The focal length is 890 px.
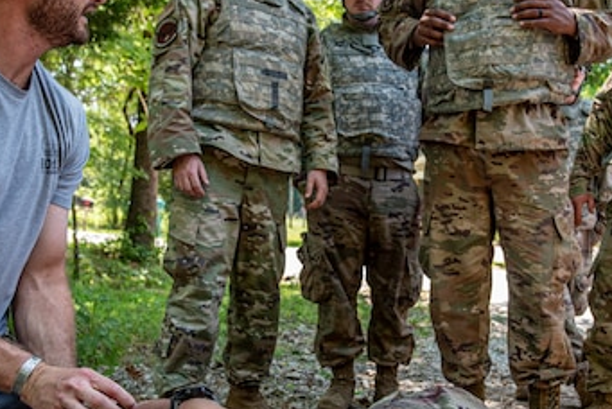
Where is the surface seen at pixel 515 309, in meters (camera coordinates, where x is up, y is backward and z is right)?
(-0.51, -4.23, 1.01)

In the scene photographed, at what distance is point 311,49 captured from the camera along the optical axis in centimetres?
468

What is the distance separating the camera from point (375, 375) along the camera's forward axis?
17.4 ft

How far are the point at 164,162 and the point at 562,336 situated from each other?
79.1 inches

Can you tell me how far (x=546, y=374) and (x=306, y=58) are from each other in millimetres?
1984

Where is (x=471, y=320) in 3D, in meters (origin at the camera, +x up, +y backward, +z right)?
(-0.57, -4.30, 0.81)

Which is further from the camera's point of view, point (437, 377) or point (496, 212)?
point (437, 377)

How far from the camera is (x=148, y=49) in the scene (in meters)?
11.5

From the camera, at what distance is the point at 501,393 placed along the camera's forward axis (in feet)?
18.3

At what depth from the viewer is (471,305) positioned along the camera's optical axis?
14.1 ft

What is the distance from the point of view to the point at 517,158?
4.14 metres

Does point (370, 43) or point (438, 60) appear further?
point (370, 43)

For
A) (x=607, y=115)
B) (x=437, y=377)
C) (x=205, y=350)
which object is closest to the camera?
(x=205, y=350)

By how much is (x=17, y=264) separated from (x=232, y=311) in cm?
183

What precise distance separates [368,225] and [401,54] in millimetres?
1245

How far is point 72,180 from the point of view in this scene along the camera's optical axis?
9.85 ft

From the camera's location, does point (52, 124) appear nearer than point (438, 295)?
Yes

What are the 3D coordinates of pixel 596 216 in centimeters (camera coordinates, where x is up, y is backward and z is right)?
(-10, -727, 238)

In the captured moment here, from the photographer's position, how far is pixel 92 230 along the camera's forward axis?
22730 millimetres

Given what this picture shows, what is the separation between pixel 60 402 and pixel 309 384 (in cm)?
378

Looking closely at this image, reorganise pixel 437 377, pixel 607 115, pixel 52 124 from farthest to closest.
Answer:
pixel 437 377 → pixel 607 115 → pixel 52 124

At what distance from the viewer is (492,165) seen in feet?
13.7

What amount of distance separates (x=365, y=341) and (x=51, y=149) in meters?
2.86
